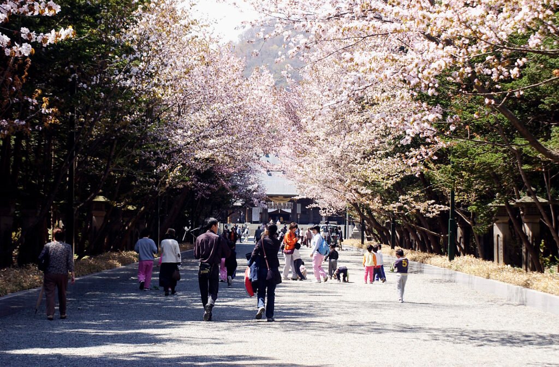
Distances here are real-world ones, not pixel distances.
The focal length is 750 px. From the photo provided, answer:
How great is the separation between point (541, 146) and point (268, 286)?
553cm

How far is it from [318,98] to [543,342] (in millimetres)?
26352

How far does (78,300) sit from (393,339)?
323 inches

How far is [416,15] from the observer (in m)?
12.1

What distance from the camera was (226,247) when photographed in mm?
13820

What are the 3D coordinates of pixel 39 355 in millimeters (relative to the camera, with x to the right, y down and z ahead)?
(-2911, 2083, 9148)

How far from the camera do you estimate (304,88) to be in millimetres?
45000

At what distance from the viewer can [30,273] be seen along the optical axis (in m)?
19.6

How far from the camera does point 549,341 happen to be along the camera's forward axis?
36.4ft

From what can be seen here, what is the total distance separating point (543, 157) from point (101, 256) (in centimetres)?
1785

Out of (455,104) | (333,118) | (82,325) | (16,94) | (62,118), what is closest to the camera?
(82,325)

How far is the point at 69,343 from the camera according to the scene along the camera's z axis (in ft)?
33.2

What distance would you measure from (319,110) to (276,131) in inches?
1249

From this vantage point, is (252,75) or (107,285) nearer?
(107,285)

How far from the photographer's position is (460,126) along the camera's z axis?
64.7 ft

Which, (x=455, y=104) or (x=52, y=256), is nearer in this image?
(x=52, y=256)

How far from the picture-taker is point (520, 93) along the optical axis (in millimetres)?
13055

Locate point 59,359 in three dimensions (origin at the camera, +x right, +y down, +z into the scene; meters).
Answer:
(-2.57, 2.06, 8.80)

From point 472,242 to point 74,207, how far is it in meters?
19.4

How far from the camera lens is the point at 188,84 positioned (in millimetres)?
29828

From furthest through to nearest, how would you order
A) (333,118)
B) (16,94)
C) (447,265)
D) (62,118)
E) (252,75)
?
(252,75) > (333,118) > (447,265) > (62,118) > (16,94)

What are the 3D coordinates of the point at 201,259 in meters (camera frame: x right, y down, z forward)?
(-1.41, 1.37, 13.65)

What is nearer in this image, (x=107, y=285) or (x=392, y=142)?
(x=107, y=285)
